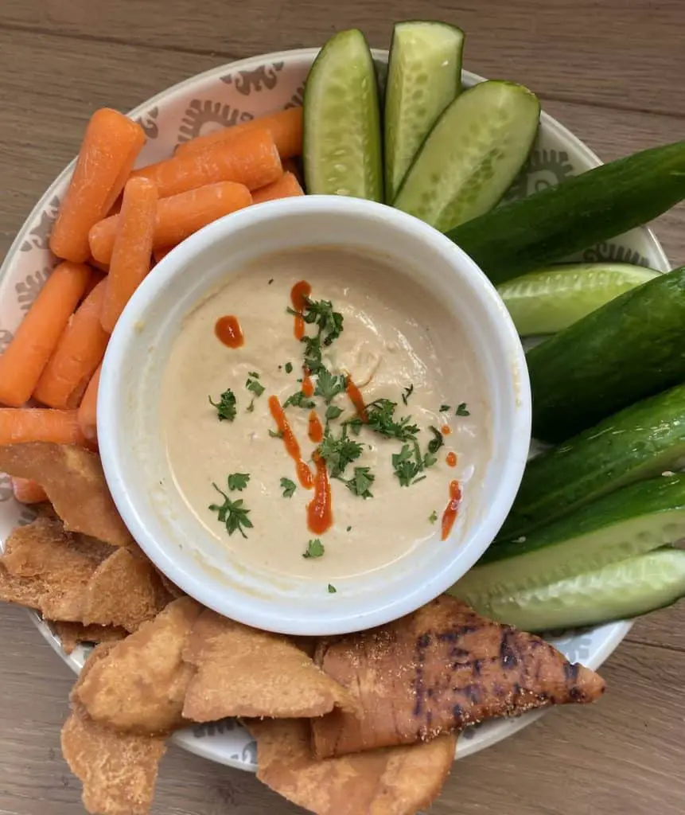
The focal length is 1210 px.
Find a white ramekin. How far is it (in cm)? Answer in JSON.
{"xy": [153, 469], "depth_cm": 33.7}
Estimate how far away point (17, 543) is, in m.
0.332
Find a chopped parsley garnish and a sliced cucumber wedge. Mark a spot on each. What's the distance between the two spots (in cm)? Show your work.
Chopped parsley garnish: at (231, 513), depth: about 33.6 cm
Sliced cucumber wedge: at (418, 91), depth: about 34.0 cm
Gap in the image plane: about 12.9 cm
Depth gap = 34.0 - 33.6 = 0.4 cm
Total distance = sqrt(gap in the image plane^2 + depth gap^2) = sqrt(12.9^2 + 0.4^2) = 12.9 cm
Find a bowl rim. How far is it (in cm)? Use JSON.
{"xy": [365, 603], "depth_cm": 32.7}
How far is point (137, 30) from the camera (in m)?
0.377
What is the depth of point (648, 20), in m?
0.375
